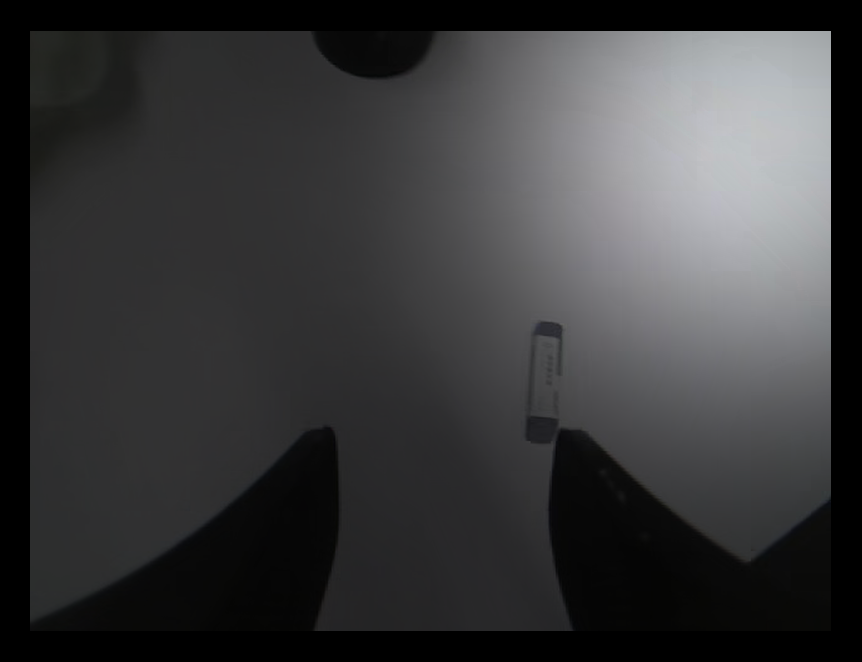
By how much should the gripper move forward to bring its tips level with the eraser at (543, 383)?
Approx. 181 mm.
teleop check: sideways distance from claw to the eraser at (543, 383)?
Right by 55 mm.
